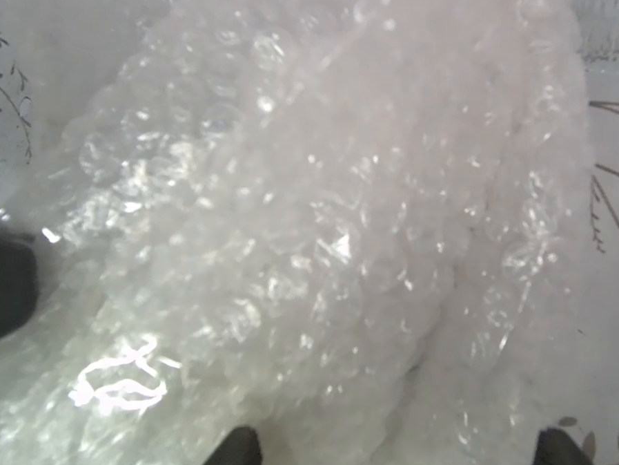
What's the camera's distance to point (x=586, y=415)? Answer: around 12.9 cm
Pick the farther one: point (x=50, y=349) or point (x=233, y=452). Answer: point (x=50, y=349)
Depth to point (x=52, y=397), please. Answer: around 11.1 cm
